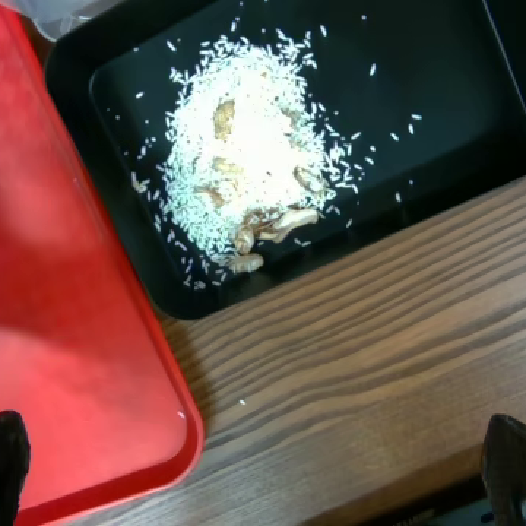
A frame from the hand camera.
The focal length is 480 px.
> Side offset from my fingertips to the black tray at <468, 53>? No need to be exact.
13 cm right
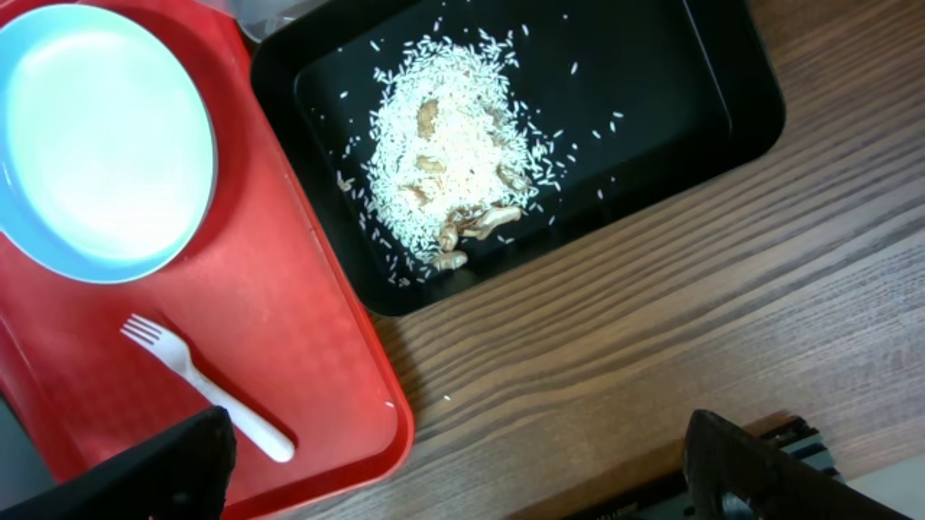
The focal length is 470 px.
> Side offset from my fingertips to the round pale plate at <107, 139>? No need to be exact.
25 cm left
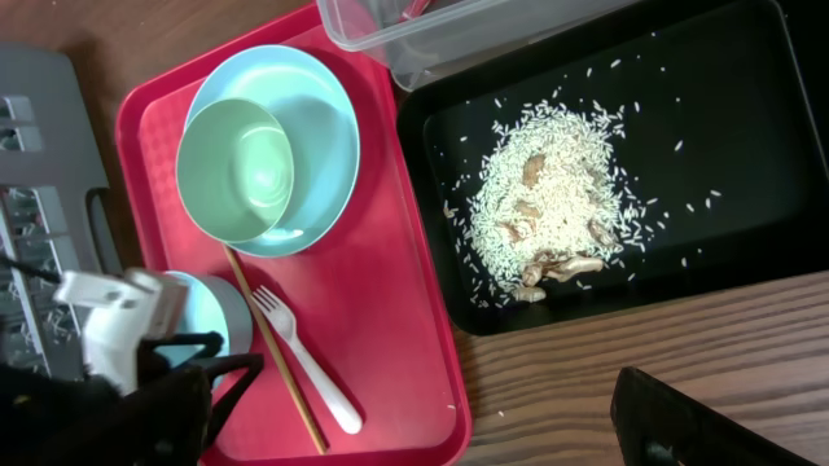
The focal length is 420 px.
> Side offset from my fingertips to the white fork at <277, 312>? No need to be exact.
13 cm left
